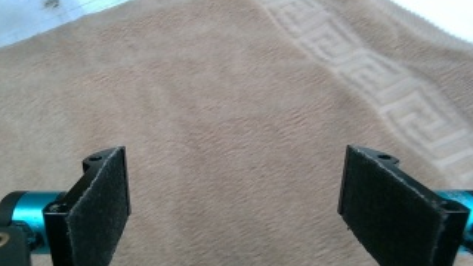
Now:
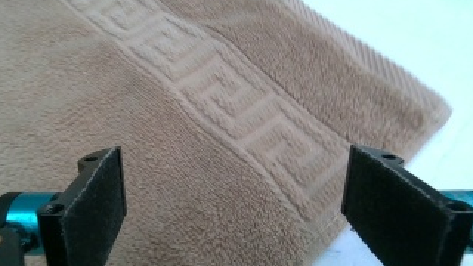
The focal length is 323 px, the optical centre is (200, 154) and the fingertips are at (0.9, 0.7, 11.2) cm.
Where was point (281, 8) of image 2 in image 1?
out of view
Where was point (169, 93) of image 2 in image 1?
[376, 114]
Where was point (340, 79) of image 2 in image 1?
out of view
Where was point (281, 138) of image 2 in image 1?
out of view
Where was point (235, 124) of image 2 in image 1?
[432, 148]
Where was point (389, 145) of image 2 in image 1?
out of view
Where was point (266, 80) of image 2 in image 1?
[462, 118]
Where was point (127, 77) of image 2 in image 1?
[340, 95]
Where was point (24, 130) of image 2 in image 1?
[262, 120]
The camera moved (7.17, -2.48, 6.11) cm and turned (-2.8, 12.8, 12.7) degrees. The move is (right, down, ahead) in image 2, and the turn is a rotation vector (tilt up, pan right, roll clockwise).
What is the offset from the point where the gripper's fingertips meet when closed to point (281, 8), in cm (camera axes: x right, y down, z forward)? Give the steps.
In image 1: out of view, so can't triangulate
Depth by eye ≈ 19.3 cm
Right of the camera = (x - centre x) × depth / focal length = (281 - 200) × 19.3 / 323 = 4.8 cm
Down from the camera = (y - centre y) × depth / focal length = (8 - 154) × 19.3 / 323 = -8.7 cm
Offset = (right, down, depth) - fingertips = (4.8, -8.7, 19.3) - (0.9, 0.7, 11.2) = (3.9, -9.4, 8.1) cm
Between the fingers? no
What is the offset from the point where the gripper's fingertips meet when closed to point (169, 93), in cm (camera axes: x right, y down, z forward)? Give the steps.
In image 1: (376, 114)
Lens distortion: small
Without the rotation = (376, 114) rotated by (2.8, -12.8, -12.7) degrees = (280, 75)
Disparity in x = 280 - 169 = 111 px
Pixels from centre = 280 - 200 = 80 px
Depth = (focal length × move right - pixels from centre × move ahead) / disparity = (323 × 7.17 - 80 × 6.11) / 111 = (2315.91 - 488.8) / 111 = 1827.11 / 111 = 16.5 cm
Right of the camera = (x - centre x) × depth / focal length = (169 - 200) × 16.5 / 323 = -1.6 cm
Down from the camera = (y - centre y) × depth / focal length = (93 - 154) × 16.5 / 323 = -3.1 cm
Offset = (right, down, depth) - fingertips = (-1.6, -3.1, 16.5) - (0.9, 0.7, 11.2) = (-2.5, -3.8, 5.3) cm
Between the fingers? no
